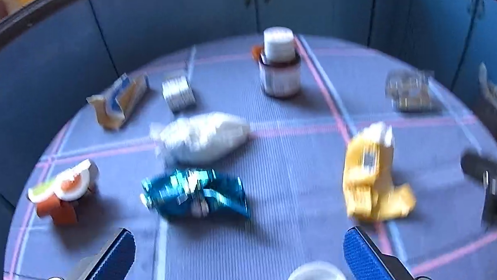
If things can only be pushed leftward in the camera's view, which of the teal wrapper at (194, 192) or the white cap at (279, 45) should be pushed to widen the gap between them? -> The teal wrapper
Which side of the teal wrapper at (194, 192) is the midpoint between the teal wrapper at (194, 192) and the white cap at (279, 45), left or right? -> Right
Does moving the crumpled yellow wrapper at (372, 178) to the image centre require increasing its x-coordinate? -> No
